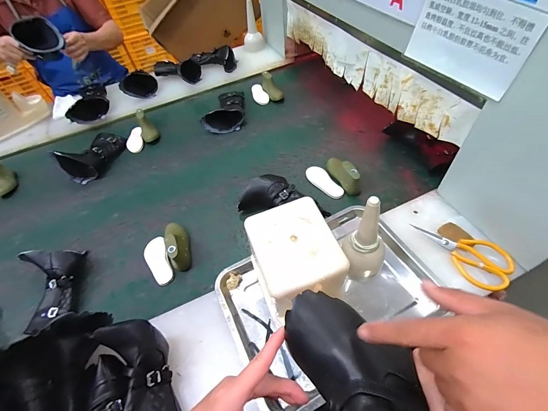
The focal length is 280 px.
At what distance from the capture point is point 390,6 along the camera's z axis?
599mm

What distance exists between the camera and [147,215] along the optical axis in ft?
2.559

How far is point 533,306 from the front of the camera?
121.9cm

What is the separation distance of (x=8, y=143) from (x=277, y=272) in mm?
1150

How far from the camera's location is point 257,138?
0.988m

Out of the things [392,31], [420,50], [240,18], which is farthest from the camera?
[240,18]

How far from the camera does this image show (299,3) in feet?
3.144

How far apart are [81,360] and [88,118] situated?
862 mm

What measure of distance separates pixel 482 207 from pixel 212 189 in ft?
2.247

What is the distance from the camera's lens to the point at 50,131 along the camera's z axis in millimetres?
994

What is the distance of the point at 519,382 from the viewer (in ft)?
0.534

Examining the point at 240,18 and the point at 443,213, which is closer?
the point at 443,213

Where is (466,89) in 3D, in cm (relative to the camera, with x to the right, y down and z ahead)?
(36.1, -21.9, 52.3)

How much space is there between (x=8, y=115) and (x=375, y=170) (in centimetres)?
129.8

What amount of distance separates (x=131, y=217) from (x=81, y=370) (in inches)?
15.42

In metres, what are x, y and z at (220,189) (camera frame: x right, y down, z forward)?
(-0.165, -0.048, 0.854)

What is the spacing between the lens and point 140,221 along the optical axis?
30.61 inches

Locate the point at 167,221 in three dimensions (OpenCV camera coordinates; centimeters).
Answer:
(-29.1, 4.3, 76.4)

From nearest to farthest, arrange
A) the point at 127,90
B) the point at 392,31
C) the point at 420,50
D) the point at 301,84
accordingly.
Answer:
1. the point at 420,50
2. the point at 392,31
3. the point at 127,90
4. the point at 301,84

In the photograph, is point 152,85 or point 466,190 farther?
point 152,85

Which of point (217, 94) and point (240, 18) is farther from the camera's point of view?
point (240, 18)

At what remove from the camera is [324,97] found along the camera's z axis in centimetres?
112.4

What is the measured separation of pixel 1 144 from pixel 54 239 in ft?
1.667
